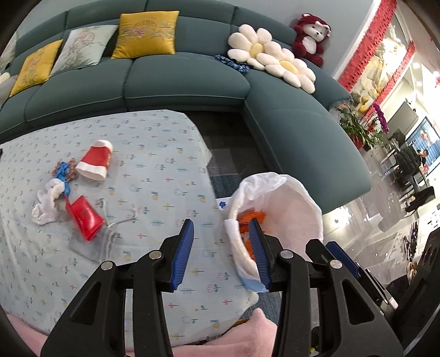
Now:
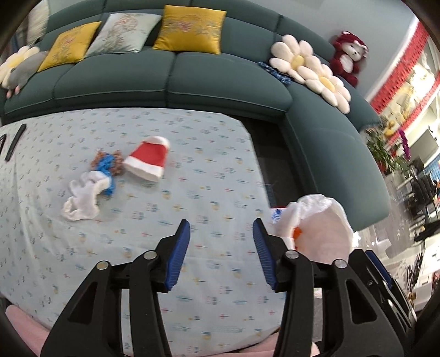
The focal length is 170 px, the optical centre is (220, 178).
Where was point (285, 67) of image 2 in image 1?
[243, 56]
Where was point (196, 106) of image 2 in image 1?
[154, 107]
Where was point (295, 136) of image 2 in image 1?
[255, 121]
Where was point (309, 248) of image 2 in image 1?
[277, 232]
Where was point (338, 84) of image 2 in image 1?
[301, 66]
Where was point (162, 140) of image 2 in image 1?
[104, 142]
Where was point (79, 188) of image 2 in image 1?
[44, 196]
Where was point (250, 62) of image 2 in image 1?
[206, 57]
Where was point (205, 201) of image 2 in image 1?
[146, 193]
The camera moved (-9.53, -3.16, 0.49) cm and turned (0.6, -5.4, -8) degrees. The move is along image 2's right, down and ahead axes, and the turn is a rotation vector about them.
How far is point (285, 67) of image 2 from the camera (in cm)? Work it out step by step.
Same point in image 1: (243, 56)
Lens distortion: too large to triangulate
Estimated depth: about 103.0 cm
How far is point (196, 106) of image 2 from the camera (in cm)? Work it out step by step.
Same point in image 1: (154, 107)
Lens distortion: too large to triangulate
Estimated depth: about 81.7 cm
